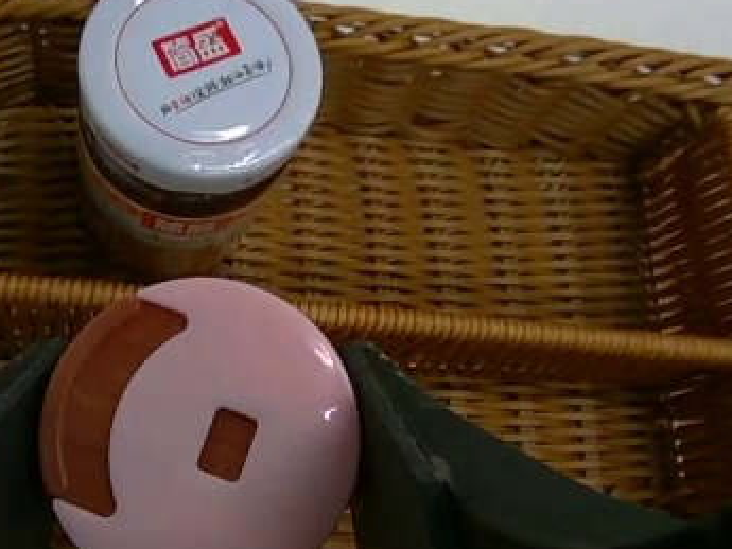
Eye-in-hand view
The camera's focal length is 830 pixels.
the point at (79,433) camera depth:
11.1 cm
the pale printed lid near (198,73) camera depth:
20.0 cm
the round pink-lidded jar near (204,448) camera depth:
11.3 cm
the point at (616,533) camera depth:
7.0 cm
